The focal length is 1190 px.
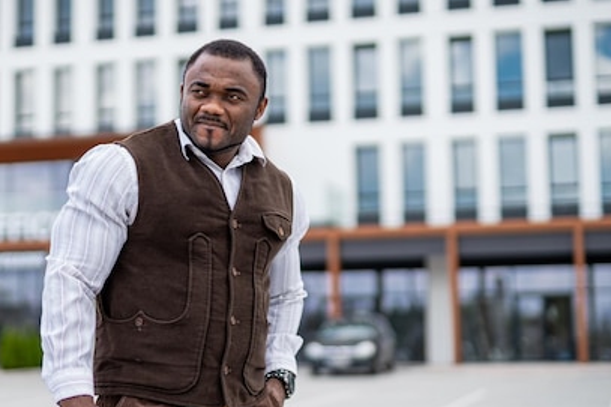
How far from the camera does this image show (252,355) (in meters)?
3.08

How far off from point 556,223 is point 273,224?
32.9 metres

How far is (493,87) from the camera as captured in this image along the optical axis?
38.2 meters

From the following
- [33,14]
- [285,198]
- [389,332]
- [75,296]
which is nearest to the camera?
[75,296]

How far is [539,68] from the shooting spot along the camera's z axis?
124 ft

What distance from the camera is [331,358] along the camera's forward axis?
2943 centimetres

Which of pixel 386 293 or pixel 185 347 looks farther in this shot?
pixel 386 293

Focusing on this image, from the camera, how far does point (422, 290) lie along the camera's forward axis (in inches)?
1504

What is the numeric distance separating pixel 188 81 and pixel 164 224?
15.2 inches

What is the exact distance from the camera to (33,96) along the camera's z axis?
1633 inches

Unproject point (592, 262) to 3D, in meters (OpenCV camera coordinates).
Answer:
(8.86, 1.81, 37.31)

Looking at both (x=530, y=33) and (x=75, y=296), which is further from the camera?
(x=530, y=33)

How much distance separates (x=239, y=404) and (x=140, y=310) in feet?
1.18

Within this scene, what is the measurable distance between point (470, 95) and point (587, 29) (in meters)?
4.11

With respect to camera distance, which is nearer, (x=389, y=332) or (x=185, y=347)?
(x=185, y=347)

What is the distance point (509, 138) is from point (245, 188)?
116ft

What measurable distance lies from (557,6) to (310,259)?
11179mm

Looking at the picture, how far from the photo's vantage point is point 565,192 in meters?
37.1

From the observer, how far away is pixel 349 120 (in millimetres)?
38917

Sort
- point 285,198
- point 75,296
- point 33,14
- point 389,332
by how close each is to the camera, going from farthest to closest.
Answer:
point 33,14, point 389,332, point 285,198, point 75,296

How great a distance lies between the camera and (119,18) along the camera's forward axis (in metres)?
41.0

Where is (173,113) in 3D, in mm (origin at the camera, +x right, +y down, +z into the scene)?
(-4437, -3028, 39761)

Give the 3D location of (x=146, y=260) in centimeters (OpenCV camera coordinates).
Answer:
(-39, 14, 293)
